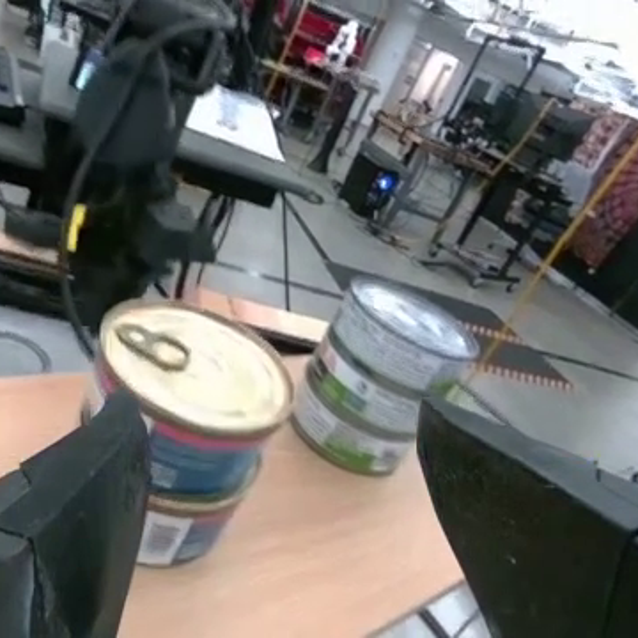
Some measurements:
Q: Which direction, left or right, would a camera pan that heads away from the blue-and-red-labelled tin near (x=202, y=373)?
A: Right.
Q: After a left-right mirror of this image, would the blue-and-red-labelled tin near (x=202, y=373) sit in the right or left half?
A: Right.
